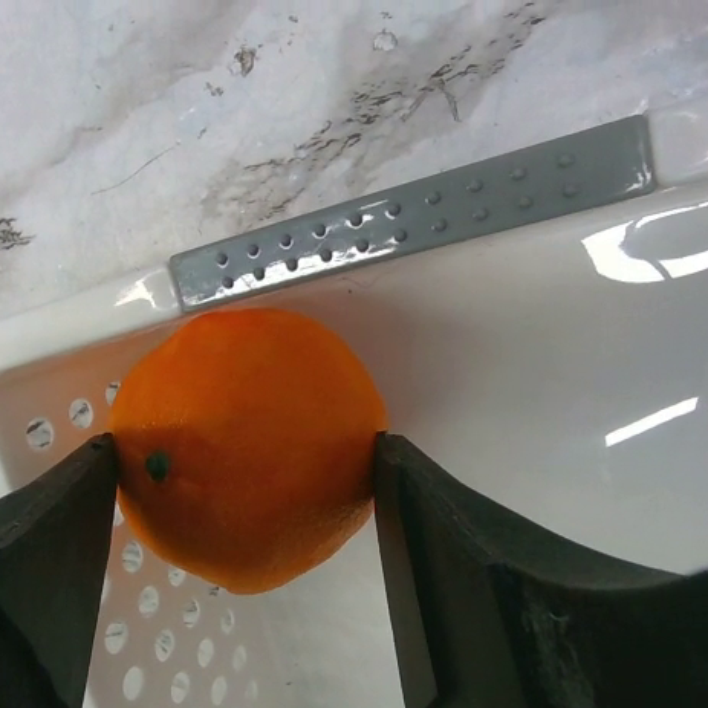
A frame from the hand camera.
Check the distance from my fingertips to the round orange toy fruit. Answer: 1.7 centimeters
